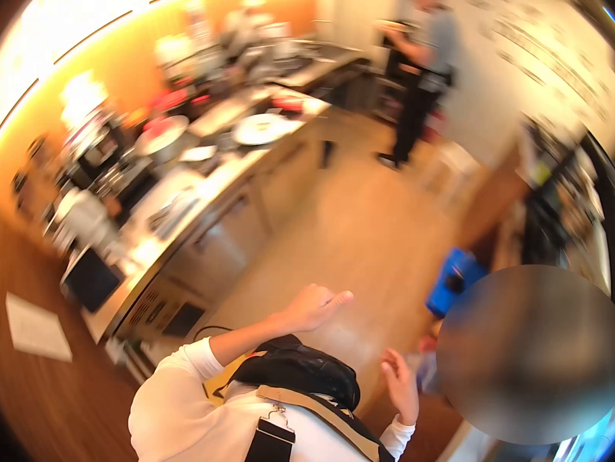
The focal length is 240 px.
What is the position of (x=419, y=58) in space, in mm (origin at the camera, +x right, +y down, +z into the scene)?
(621, -976, 960)

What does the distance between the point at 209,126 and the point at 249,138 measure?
0.192 m

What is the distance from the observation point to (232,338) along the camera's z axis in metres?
0.341

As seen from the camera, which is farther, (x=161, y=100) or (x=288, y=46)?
(x=288, y=46)

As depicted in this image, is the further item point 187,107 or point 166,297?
point 187,107

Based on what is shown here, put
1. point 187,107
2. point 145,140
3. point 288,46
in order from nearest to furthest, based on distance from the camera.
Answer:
point 145,140 → point 187,107 → point 288,46

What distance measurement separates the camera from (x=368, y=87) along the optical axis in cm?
192.1

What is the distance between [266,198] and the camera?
1144mm

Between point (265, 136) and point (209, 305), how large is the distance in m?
0.972

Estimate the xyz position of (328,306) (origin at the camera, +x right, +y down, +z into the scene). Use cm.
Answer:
(3.4, 12.0, 36.2)

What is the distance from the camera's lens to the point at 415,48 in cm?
94.2

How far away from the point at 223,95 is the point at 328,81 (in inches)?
32.81

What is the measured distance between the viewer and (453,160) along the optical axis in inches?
55.08

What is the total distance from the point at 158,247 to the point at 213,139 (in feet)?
1.566

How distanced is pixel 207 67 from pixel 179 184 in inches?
24.89

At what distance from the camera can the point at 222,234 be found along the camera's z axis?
101.5 centimetres

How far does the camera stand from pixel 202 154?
2.835ft

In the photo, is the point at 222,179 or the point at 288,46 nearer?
the point at 222,179

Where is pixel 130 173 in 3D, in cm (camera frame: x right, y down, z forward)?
(-76.4, -24.4, 78.6)

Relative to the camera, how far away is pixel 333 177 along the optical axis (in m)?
1.842

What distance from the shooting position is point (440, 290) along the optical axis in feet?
3.788

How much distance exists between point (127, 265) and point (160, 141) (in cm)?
52.7

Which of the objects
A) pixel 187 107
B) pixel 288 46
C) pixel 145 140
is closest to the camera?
pixel 145 140
